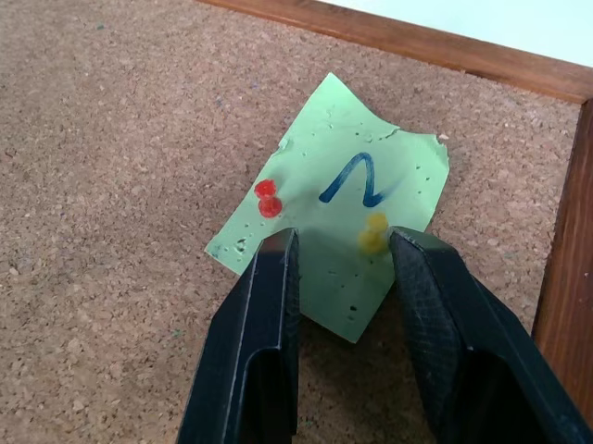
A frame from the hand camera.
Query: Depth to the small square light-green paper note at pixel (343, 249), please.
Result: Approximately 0.108 metres.
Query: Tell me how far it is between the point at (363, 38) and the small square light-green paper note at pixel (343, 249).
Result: The distance is about 0.100 metres.
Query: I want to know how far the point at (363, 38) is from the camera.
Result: The camera is 0.156 metres from the point at (363, 38).
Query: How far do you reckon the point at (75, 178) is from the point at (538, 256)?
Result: 0.151 metres or so.
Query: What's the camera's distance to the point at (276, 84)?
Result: Close to 0.146 metres.
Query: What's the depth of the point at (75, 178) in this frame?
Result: Looks like 0.126 metres.
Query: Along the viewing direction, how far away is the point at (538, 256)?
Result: 0.105 metres or so.
